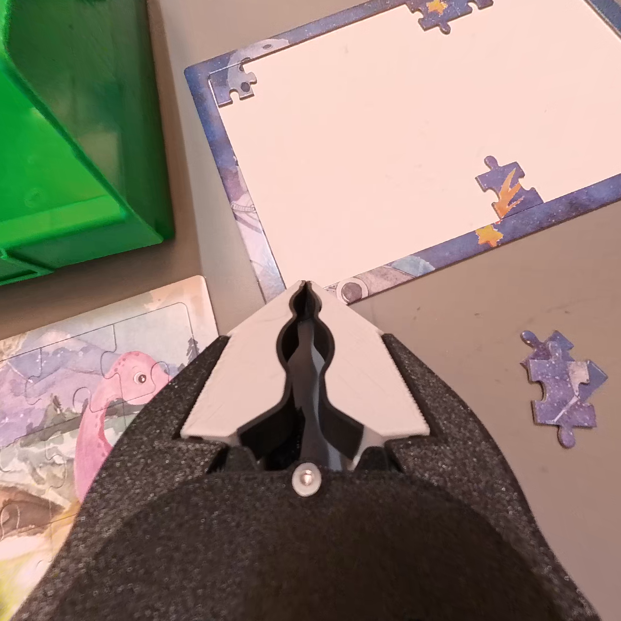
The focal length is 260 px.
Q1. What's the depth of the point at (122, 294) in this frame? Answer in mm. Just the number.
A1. 162

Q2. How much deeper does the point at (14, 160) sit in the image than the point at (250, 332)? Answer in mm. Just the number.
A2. 92

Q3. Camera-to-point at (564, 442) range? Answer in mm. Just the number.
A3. 126

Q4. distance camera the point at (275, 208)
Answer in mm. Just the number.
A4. 168

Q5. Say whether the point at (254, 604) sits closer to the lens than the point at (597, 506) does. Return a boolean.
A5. True

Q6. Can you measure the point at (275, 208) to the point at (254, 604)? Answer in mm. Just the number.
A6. 170

